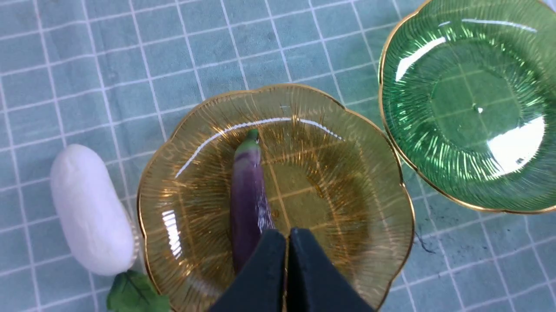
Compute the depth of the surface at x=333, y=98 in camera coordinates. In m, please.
0.384
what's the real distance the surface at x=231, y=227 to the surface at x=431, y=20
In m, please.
0.299
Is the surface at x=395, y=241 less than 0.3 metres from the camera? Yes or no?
no
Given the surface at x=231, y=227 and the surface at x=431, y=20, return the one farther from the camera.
surface at x=431, y=20
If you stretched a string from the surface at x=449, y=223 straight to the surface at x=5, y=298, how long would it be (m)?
0.430
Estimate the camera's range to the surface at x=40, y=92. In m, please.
0.401
